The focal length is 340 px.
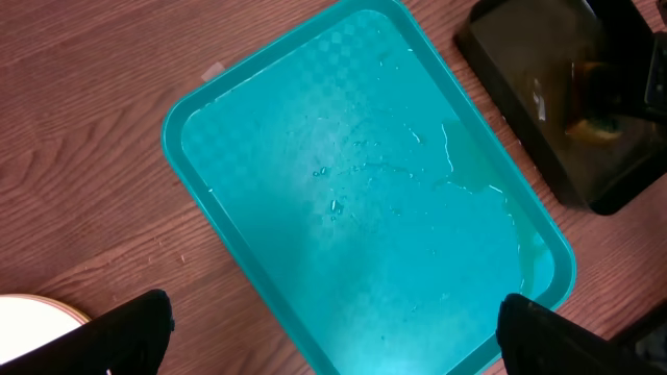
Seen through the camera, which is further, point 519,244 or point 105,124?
point 519,244

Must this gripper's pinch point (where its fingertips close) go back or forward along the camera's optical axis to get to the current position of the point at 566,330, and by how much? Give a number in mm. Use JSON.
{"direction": "back", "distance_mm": 24}

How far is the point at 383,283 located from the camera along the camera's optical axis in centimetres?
36.1

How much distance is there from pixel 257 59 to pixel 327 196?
0.526ft

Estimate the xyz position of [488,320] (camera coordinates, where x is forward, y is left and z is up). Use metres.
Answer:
(0.373, -0.169, -0.146)

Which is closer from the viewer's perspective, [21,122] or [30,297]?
[30,297]

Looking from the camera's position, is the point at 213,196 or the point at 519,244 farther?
the point at 519,244

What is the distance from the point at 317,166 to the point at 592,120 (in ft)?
1.02

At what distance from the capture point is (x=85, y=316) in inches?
12.70

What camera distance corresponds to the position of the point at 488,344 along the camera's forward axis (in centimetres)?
36.8

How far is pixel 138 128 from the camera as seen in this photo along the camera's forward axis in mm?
345

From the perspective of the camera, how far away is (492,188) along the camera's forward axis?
0.38m

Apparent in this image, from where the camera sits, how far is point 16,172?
1.077ft

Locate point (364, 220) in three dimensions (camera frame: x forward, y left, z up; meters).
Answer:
(0.363, -0.031, -0.034)

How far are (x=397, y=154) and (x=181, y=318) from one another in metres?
0.28

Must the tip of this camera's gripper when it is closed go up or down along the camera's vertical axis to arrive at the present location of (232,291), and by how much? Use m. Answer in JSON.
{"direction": "down", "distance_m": 0.071}

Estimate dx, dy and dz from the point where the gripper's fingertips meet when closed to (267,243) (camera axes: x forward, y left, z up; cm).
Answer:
(25.4, 6.9, -2.2)

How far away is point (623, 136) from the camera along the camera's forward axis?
408 mm

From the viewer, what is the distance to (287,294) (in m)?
0.35

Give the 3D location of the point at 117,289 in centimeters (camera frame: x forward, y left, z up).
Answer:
(33.2, 21.6, -9.9)

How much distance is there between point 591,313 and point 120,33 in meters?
0.61

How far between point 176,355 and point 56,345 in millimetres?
323

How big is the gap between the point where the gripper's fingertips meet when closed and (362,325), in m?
0.28

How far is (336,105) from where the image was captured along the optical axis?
36.8 centimetres

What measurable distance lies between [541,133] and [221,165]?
0.34 m
